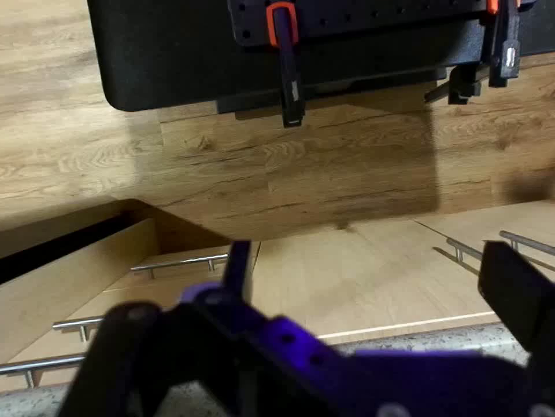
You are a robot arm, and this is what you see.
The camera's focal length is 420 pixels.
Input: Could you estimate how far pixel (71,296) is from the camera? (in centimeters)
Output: Maybe 74.2 cm.
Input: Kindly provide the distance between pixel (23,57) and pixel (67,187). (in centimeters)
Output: Just about 38.0 cm.
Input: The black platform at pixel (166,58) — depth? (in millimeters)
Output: 443 mm.
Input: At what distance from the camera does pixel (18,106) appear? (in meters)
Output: Pixel (18,106) sits about 1.220 m away.
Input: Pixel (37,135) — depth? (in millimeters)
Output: Maybe 1229 mm.
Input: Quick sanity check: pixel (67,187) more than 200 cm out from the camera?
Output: No
